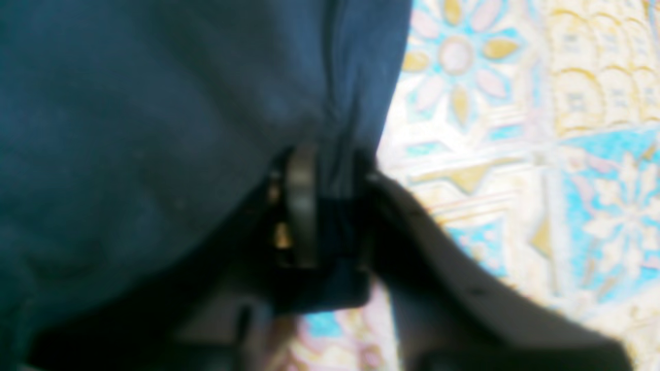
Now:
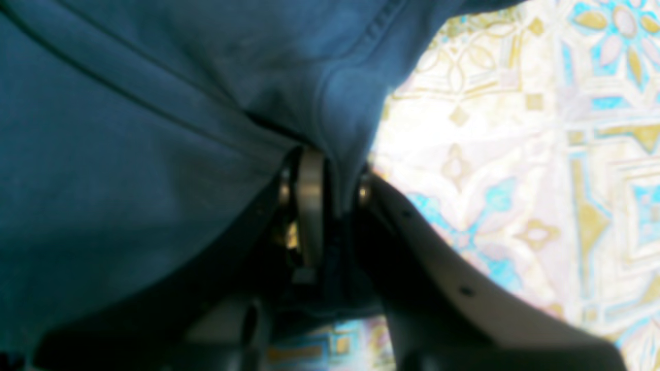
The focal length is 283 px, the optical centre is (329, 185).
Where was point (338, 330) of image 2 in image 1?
out of view
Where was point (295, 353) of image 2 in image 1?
out of view
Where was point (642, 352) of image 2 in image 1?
out of view
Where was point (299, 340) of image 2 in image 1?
out of view
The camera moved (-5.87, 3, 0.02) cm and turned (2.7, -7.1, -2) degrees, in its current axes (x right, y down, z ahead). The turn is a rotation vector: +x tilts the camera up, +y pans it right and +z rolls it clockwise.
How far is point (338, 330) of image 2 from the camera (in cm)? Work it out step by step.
Match in image 1: out of view, so can't triangulate
Depth by eye ≈ 10.3 cm
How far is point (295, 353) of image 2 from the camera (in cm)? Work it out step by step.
Match in image 1: out of view, so can't triangulate
Depth by eye ≈ 10.2 cm
